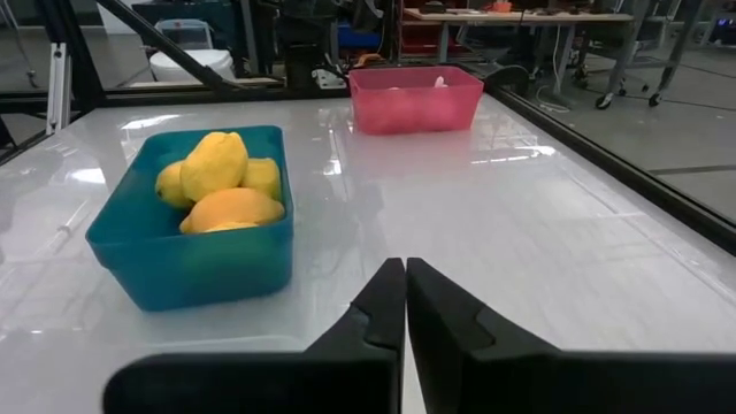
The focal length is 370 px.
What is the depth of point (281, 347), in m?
0.238
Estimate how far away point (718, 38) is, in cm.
478.4
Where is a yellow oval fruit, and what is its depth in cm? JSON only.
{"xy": [234, 205], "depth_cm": 28.8}
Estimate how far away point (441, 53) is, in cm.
345.1
